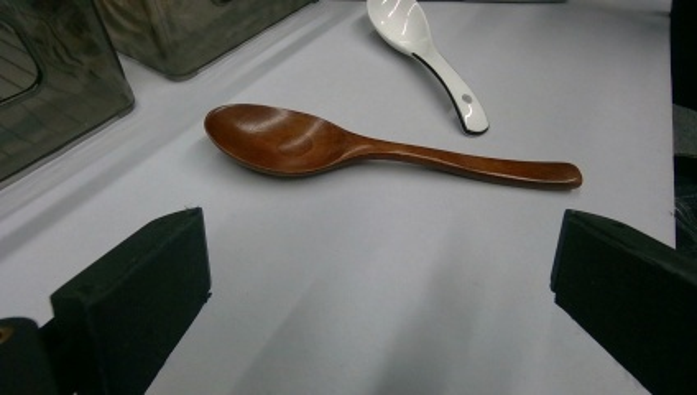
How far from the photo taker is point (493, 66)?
246mm

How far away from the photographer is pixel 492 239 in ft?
0.516

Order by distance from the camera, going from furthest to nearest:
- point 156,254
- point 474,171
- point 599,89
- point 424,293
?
point 599,89
point 474,171
point 424,293
point 156,254

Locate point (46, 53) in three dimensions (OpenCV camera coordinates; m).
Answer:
(-0.120, -0.057, 0.141)

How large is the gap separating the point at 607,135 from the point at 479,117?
83 millimetres

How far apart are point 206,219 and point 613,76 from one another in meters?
0.286

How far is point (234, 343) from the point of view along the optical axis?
121 millimetres

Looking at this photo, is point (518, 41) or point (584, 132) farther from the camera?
point (518, 41)

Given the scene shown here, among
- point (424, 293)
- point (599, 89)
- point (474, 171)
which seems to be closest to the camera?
point (424, 293)

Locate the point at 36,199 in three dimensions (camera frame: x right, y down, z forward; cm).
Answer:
(-13.0, 0.1, 14.7)

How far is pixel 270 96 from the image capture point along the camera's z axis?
20.3 centimetres

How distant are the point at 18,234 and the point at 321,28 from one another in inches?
8.21

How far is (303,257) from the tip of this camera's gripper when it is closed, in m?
0.044

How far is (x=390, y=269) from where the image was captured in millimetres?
144

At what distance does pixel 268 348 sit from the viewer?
0.121 meters

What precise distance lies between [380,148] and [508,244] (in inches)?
2.81

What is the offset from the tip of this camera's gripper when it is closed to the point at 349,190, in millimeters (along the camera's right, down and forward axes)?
(-9, -11, 53)

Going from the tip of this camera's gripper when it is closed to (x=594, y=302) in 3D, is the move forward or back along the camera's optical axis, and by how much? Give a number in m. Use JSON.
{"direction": "back", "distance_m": 0.041}

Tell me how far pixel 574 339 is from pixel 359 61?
19.0cm

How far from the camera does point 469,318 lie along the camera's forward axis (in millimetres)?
134

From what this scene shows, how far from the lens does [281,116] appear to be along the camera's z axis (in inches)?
6.76

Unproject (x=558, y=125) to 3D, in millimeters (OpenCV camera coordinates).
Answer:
(125, -43, 212)

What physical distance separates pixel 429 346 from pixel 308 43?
202mm

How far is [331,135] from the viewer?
17.1cm

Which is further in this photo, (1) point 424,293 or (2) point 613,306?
(1) point 424,293

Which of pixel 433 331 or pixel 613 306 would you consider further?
pixel 433 331

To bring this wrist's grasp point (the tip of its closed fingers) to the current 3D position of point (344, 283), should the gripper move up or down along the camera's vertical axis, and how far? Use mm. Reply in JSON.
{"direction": "down", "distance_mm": 26}
